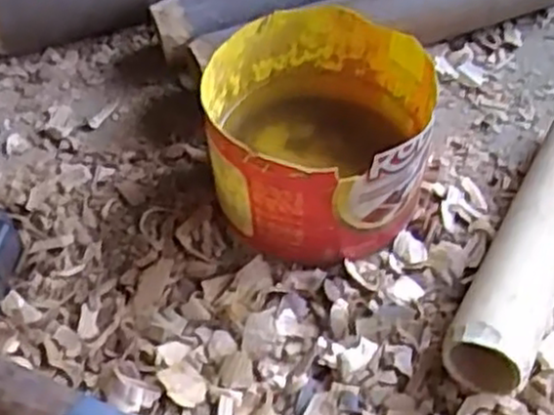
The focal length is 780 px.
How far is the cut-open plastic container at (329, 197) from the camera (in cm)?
53.2
